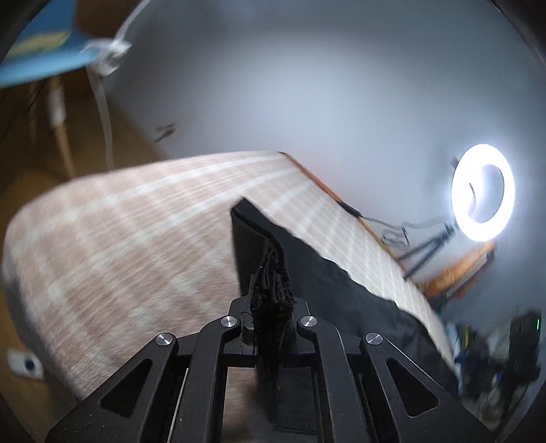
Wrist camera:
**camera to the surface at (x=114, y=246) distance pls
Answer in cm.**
12.1 centimeters

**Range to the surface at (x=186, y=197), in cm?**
20.5 centimeters

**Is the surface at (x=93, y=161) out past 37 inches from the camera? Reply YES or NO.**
NO

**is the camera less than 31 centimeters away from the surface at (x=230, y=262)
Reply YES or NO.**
YES

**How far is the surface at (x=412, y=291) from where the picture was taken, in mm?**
473 millimeters

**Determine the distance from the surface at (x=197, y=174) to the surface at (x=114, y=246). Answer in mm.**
150 millimeters

